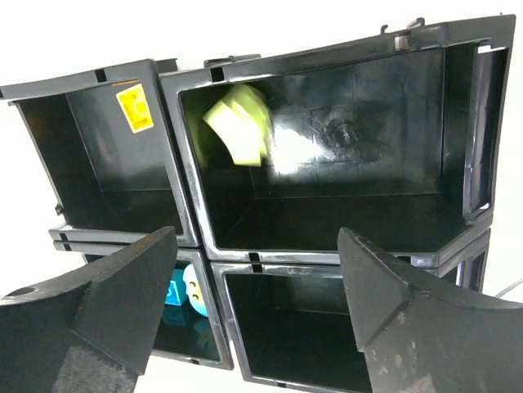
* **the plastic tray near <387, 119> side relative to gripper (left/right):** Right.
* **gripper advance to level with the plastic tray near <387, 119>:** 0.102 m.
